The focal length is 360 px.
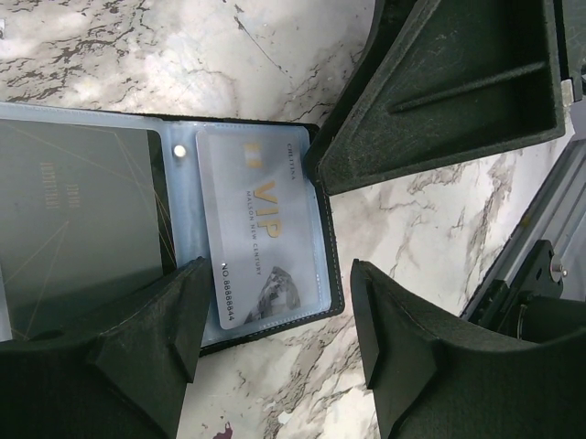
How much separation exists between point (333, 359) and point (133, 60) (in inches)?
7.05

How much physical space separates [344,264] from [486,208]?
7.00 inches

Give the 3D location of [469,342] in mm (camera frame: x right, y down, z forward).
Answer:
(32, 22, 66)

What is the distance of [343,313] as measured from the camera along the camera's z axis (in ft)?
0.687

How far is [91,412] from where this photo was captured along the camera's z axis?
6.6 centimetres

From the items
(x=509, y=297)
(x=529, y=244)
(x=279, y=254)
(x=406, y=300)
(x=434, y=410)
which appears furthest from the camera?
(x=529, y=244)

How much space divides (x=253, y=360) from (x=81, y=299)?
0.086 m

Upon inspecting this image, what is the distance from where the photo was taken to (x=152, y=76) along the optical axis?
0.488 ft

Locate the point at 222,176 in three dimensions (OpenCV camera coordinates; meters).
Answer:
(-0.032, -0.021, 0.158)

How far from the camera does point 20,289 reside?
0.106m

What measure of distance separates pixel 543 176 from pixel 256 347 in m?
0.377

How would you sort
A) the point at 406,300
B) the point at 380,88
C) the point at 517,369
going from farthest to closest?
1. the point at 380,88
2. the point at 406,300
3. the point at 517,369

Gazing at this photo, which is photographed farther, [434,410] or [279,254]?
[279,254]

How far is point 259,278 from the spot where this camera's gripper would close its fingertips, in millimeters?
22

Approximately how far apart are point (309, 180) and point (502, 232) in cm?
23.6

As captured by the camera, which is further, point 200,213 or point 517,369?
point 200,213

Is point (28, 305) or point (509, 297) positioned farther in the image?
point (509, 297)

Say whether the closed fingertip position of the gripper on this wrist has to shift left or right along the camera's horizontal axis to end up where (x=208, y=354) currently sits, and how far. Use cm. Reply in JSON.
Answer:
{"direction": "left", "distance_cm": 3.2}

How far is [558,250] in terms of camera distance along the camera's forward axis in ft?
1.334

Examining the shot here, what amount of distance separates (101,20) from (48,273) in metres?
0.098

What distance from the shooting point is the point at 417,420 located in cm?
7.4

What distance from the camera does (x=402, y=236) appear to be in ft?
0.797

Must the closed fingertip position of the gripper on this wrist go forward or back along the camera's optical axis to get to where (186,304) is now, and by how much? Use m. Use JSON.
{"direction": "back", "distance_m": 0.031}

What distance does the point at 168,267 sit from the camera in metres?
0.140

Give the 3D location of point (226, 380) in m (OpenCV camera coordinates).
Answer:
(-0.032, 0.072, 0.165)

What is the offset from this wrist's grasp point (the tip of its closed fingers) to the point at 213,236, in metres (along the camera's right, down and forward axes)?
(-0.029, -0.013, 0.005)

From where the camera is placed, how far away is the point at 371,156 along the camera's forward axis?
12.9 cm
